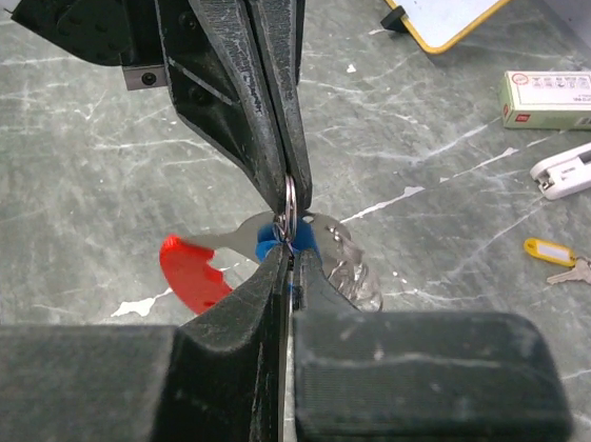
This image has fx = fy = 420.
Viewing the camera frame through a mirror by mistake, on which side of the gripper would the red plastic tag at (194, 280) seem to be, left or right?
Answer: right
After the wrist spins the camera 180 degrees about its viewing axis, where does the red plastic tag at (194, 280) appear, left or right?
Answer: right
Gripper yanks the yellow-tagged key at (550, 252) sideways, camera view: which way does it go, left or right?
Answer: left
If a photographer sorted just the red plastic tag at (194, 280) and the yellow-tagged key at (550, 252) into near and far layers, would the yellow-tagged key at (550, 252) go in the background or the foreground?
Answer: the background
